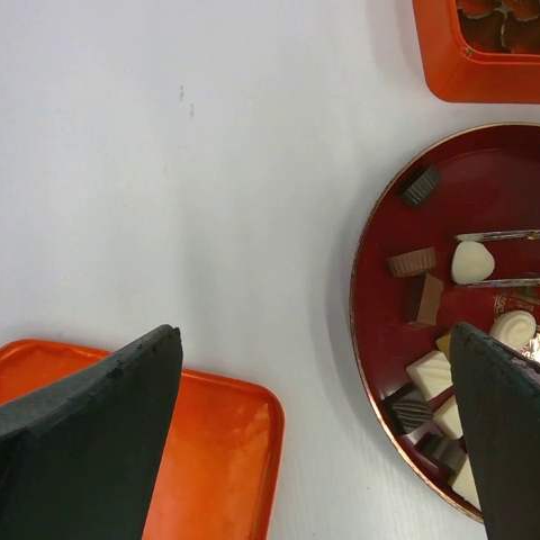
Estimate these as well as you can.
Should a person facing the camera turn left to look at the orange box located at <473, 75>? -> yes
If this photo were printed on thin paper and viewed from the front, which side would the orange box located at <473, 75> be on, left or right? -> right
